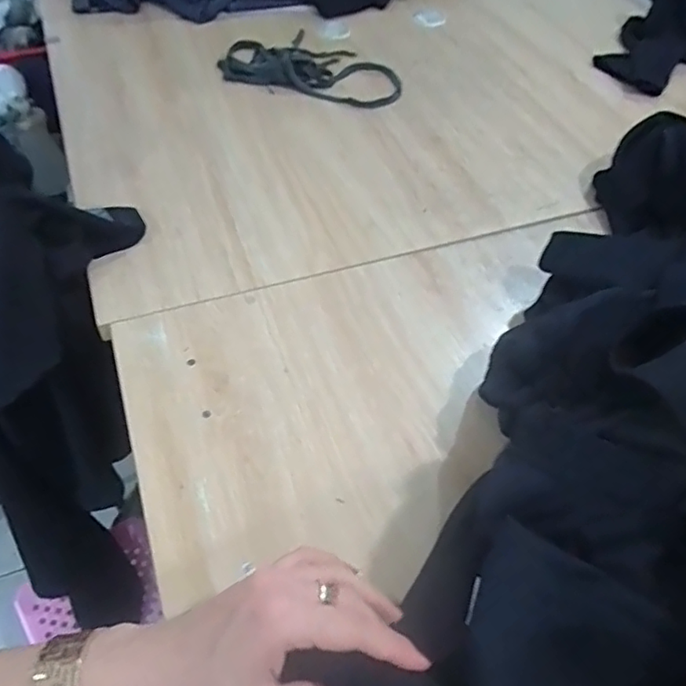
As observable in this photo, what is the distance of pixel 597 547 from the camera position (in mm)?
354

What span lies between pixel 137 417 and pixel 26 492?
265 mm

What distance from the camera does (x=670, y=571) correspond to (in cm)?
33.0

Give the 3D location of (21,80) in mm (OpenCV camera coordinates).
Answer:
(-684, -558, 1259)

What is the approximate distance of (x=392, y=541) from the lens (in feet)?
1.646

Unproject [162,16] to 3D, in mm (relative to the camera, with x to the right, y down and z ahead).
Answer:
(-325, -590, 1069)

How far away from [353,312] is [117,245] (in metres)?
0.294

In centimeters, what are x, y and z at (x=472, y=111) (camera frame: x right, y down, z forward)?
(19.6, -35.3, 90.0)

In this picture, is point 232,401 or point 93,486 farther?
point 93,486

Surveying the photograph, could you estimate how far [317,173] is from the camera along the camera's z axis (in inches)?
31.35

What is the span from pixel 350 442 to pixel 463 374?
14.6 centimetres

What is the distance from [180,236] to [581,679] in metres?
0.604

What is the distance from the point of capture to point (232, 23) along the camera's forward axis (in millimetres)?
1041

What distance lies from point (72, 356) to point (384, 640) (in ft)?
1.553

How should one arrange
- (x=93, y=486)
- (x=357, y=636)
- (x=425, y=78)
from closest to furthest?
(x=357, y=636)
(x=93, y=486)
(x=425, y=78)

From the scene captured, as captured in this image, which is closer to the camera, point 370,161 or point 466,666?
point 466,666

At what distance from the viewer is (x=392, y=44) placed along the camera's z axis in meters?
1.048

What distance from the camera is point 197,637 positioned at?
287 mm

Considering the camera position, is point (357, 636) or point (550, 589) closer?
point (357, 636)

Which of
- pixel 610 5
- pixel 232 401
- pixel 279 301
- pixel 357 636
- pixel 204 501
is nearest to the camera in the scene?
pixel 357 636

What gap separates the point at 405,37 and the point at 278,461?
33.85 inches

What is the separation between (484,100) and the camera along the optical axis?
0.920m

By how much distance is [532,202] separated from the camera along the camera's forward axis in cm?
78.9
